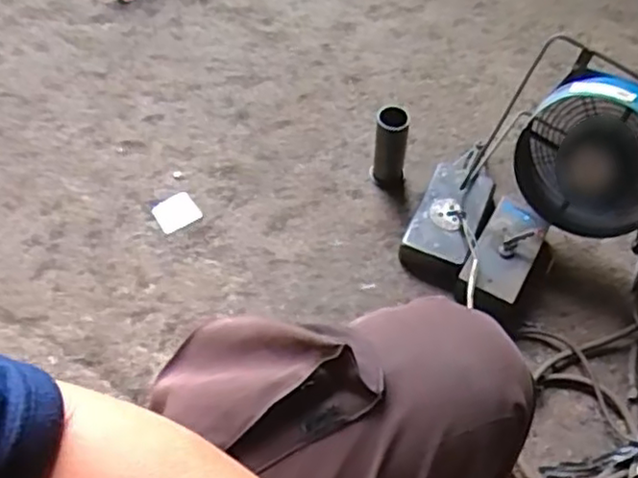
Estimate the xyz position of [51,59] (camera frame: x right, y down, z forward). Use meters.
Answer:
(-0.433, -0.294, 1.143)

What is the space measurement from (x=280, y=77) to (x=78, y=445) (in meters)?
0.916

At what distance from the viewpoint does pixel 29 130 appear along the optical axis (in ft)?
3.489

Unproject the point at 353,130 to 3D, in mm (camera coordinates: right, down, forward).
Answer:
(56, -175, 1076)

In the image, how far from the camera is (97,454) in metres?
0.292

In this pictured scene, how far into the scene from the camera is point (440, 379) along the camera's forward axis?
36.4 centimetres

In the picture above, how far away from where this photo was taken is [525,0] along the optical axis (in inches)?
47.96

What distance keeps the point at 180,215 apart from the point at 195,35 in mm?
361

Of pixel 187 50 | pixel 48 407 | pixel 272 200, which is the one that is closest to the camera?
pixel 48 407

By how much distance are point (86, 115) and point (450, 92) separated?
0.587m

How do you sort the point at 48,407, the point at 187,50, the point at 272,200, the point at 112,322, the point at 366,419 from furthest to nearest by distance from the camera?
the point at 187,50 → the point at 272,200 → the point at 112,322 → the point at 366,419 → the point at 48,407

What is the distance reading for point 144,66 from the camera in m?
1.140

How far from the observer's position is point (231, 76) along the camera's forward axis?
1128 millimetres

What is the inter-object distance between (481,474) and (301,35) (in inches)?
38.32

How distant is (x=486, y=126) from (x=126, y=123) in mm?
573

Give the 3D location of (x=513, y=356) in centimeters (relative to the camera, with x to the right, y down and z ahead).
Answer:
(11.2, 6.8, 38.0)

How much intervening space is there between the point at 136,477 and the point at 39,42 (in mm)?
1036

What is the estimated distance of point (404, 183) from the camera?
100.1cm

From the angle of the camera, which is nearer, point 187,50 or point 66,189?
point 66,189

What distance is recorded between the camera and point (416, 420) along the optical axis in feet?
1.168

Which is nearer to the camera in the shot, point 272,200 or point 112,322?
point 112,322

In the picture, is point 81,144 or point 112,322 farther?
point 81,144

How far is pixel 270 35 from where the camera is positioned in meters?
1.182
